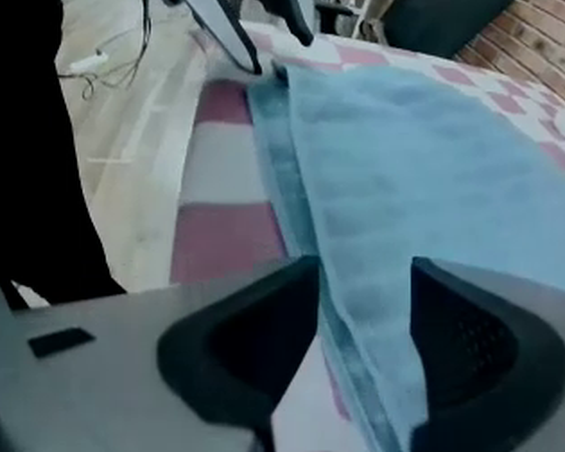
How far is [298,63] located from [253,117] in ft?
0.39

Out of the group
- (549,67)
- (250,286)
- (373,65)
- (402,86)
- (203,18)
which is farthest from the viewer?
(549,67)

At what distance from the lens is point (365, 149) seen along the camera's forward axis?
0.710 feet

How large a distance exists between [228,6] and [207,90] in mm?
79

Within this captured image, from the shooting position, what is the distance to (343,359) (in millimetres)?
139

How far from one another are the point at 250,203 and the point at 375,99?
18.0cm

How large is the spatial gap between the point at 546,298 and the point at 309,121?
211mm

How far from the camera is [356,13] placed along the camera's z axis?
116.3cm

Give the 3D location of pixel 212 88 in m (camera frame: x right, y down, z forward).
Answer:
(-0.071, -0.121, 0.235)

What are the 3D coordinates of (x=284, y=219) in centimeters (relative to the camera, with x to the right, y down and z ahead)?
(0.1, -0.4, 17.6)

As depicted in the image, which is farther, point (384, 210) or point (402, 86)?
point (402, 86)

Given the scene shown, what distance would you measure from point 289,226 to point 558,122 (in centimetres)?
50.3

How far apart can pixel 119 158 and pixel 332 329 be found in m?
1.32

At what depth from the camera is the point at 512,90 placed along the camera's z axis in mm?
359

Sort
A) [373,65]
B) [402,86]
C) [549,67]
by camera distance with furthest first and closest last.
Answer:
[549,67]
[373,65]
[402,86]

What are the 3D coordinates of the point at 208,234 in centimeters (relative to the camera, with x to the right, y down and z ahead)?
(-4.2, 0.5, 16.6)

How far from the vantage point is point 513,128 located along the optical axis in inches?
10.59

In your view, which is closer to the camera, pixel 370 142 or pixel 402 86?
pixel 370 142

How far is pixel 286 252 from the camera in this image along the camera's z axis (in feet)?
0.55

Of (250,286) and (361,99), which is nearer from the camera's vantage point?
(250,286)

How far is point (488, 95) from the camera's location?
0.32 metres

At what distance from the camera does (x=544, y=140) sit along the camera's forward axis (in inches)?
10.77

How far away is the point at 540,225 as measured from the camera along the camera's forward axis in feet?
0.61
